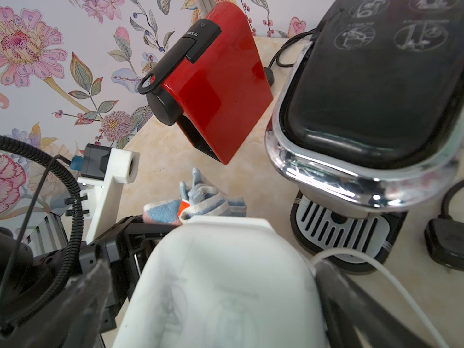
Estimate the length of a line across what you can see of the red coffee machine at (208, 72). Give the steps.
Actual size ≈ 21.0 cm
Opposite edges: (176, 42), (258, 118)
Size in pixels = √((258 - 176)² + (118 - 42)²) = 112 px
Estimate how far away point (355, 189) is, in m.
0.104
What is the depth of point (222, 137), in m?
0.390
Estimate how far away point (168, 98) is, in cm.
30.5
